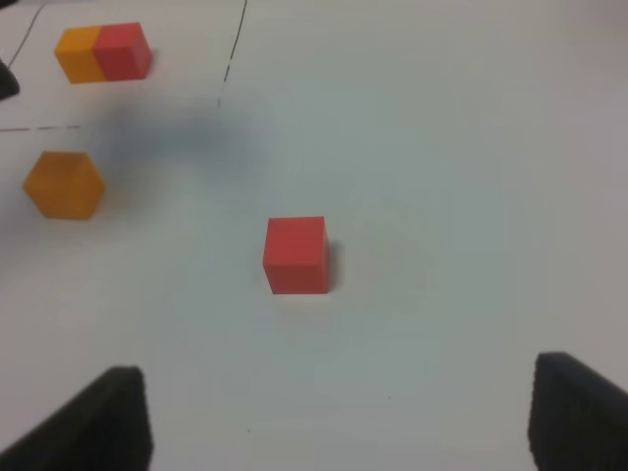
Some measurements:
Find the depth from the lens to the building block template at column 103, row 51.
Approx. 587mm.

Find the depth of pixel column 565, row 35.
Approx. 574mm.

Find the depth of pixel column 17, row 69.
Approx. 653mm.

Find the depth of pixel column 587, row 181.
Approx. 456mm.

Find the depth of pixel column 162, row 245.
Approx. 466mm.

